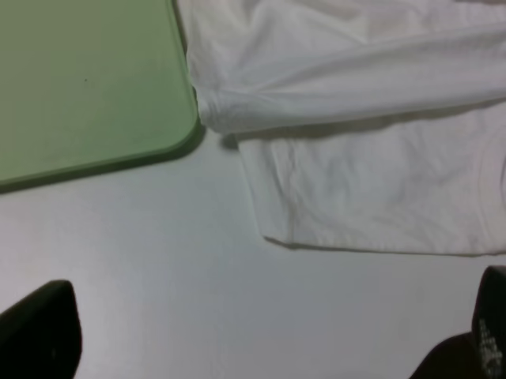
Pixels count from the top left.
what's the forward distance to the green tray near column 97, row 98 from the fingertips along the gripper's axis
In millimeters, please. Around 244 mm
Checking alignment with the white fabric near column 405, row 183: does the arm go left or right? Right
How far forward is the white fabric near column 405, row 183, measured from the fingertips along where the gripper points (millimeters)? Around 223 mm
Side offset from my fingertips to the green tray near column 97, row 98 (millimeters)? 116 mm to the left
